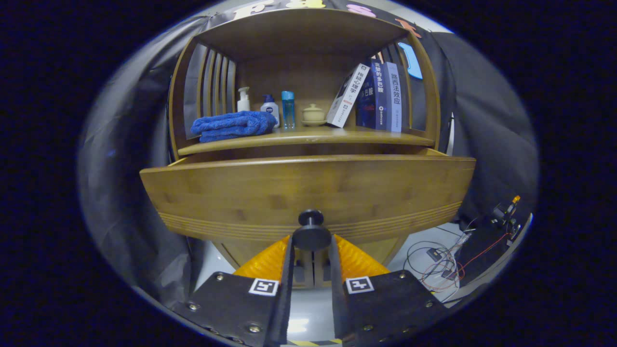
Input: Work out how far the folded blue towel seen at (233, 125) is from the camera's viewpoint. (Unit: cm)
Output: 26.5 cm
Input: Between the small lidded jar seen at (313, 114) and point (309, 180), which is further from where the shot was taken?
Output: the small lidded jar seen at (313, 114)
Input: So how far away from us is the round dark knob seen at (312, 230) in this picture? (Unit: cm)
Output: 13.1 cm
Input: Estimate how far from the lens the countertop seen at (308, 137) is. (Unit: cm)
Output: 23.8 cm
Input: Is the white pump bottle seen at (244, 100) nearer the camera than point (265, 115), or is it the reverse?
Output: point (265, 115)
